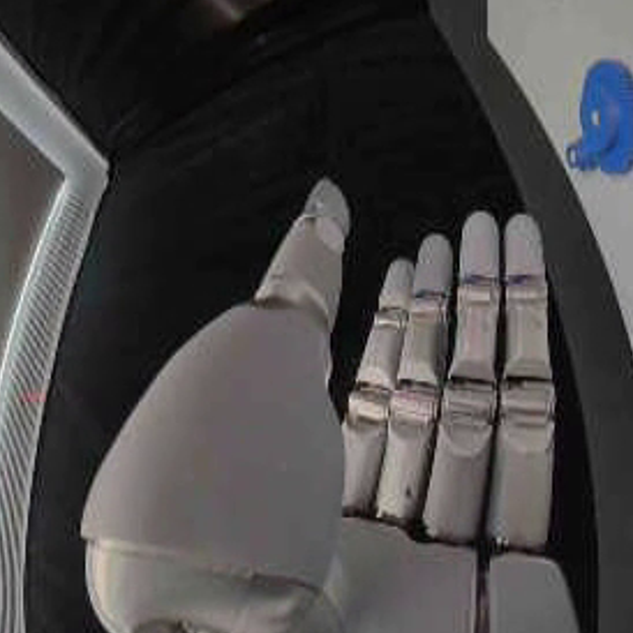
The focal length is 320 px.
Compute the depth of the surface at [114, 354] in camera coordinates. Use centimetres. 101 centimetres
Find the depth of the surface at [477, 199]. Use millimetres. 555 millimetres
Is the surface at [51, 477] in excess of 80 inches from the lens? no
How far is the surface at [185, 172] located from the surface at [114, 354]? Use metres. 0.61 metres
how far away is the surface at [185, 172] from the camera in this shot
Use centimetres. 107 centimetres
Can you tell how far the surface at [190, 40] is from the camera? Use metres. 0.98 metres
